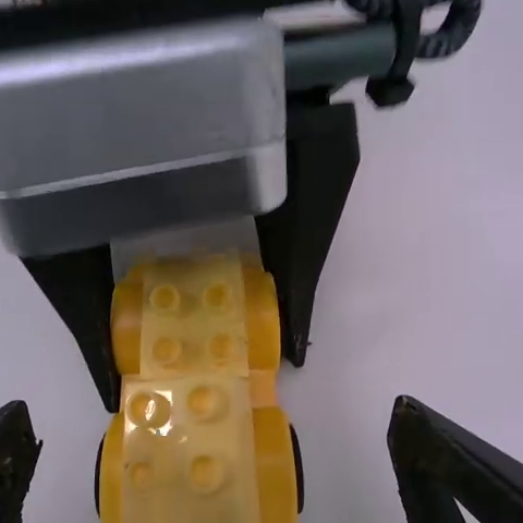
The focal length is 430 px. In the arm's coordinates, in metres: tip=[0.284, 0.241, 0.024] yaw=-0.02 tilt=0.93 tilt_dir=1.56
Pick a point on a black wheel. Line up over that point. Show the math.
Black wheel: pixel (293, 435)
Where the gripper would land: (213, 433)
Gap right in the image ≈ 0.025 m
Gap up in the image ≈ 0.001 m
Image right, in the arm's axes = (cos(yaw), sin(yaw)) = (cos(-0.02), sin(-0.02)) = (1.000, -0.020)
Image up, in the arm's axes = (-sin(yaw), cos(yaw)) = (0.020, 1.000)
Move = gap right * image right + gap up * image up = 0.025 * (1.000, -0.020) + 0.001 * (0.020, 1.000) = (0.025, 0.001) m
New position = tip + move = (0.284, 0.241) + (0.025, 0.001) = (0.309, 0.242) m
Length of the move = sqrt(0.025^2 + 0.001^2) = 0.025 m
Lined up before moving (within 0.02 m)? 0.025 >= 0.02, so no
